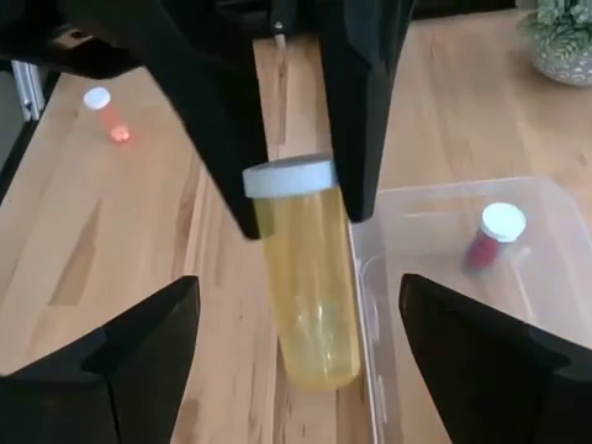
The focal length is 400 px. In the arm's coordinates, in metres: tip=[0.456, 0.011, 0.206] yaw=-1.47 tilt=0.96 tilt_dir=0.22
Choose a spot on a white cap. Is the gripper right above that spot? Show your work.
White cap: pixel (292, 176)
Where the gripper would land: (306, 289)
Error right in the image: about 0.000 m
Error up in the image: about 0.020 m
Image right, in the arm's axes = (cos(yaw), sin(yaw)) = (cos(-1.47), sin(-1.47)) = (0.101, -0.995)
Image up, in the arm's axes = (-sin(yaw), cos(yaw)) = (0.995, 0.101)
Move = error right * image right + error up * image up = 0.000 * (0.101, -0.995) + 0.020 * (0.995, 0.101) = (0.020, 0.002) m
Target = tip + move = (0.456, 0.011) + (0.020, 0.002) = (0.476, 0.013) m
Length of the move = sqrt(0.020^2 + 0.002^2) = 0.02010 m
Lined up (within 0.02 m)? 0.02010 >= 0.02, so no
